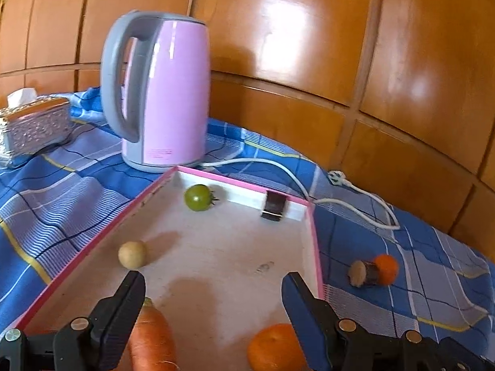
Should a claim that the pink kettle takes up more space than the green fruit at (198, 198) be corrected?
no
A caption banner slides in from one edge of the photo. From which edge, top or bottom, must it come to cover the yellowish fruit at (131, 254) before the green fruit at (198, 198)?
bottom
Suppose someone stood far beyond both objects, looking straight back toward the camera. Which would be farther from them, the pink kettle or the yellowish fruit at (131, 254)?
the yellowish fruit
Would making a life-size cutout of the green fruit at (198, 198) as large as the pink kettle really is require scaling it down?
no
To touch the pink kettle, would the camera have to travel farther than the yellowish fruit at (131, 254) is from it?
yes
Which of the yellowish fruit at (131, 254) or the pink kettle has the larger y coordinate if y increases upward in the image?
the pink kettle
